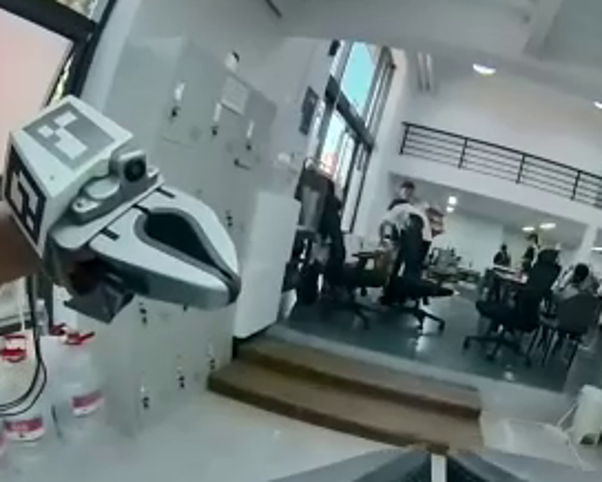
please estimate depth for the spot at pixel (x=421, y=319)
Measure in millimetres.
5160 millimetres.
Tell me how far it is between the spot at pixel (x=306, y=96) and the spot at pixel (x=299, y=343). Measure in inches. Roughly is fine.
148 inches.
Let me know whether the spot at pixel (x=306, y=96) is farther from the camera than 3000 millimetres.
Yes.
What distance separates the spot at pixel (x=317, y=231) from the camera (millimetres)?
5853 millimetres.
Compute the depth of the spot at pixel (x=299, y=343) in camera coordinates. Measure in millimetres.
4075 millimetres.
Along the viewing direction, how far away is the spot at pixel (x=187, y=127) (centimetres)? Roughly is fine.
254 centimetres.
